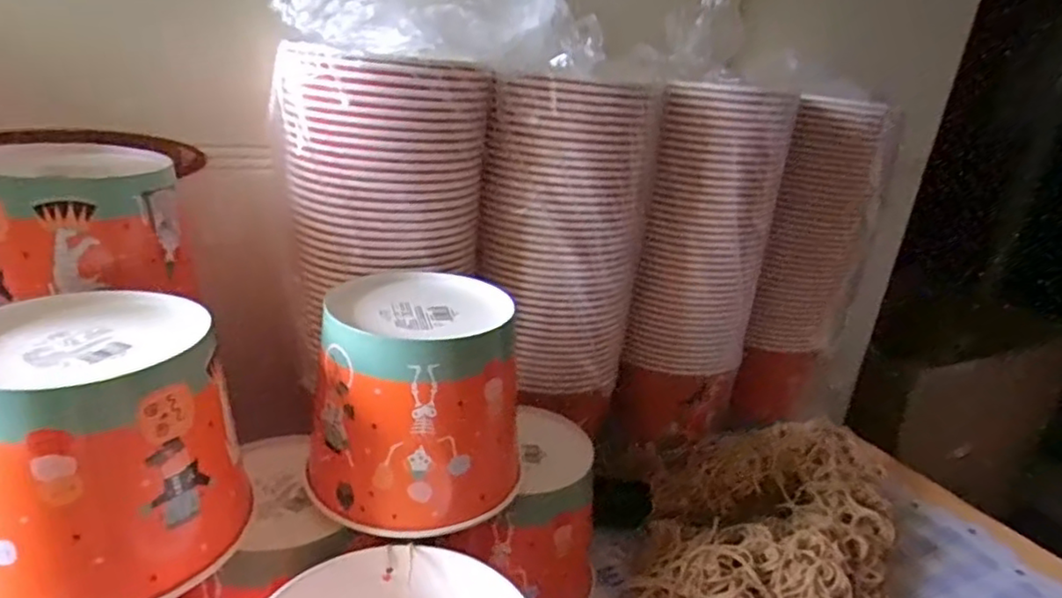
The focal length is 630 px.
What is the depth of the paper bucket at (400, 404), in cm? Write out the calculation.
Edges: (413, 271), (413, 538)
Real span ≈ 19.7 cm
Span in pixels = 538 − 271 = 267 px
Depth = focal length × real span / span in pixels = 630 × 19.7 / 267 = 46.5 cm
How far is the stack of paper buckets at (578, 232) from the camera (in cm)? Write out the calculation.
Edges: (579, 79), (537, 406)
Real span ≈ 31.7 cm
Span in pixels = √((579 − 537)² + (406 − 79)²) = 330 px
Depth = focal length × real span / span in pixels = 630 × 31.7 / 330 = 60.5 cm
